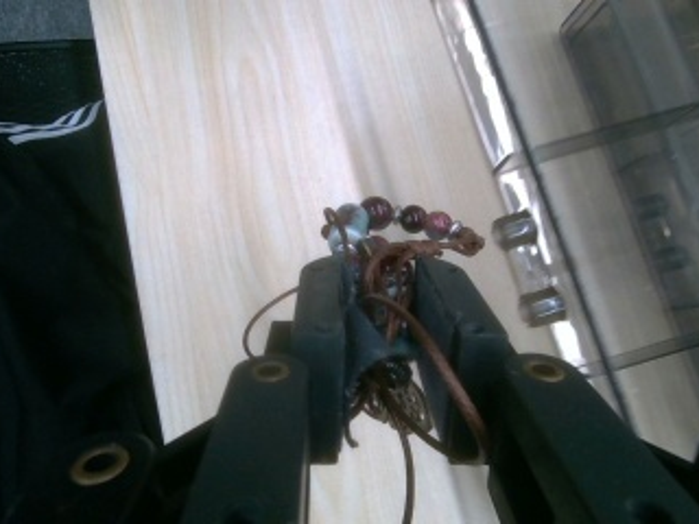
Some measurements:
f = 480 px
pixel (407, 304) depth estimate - 10.1 cm
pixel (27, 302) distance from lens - 24.9 cm
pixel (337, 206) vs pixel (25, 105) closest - Pixel (337, 206)
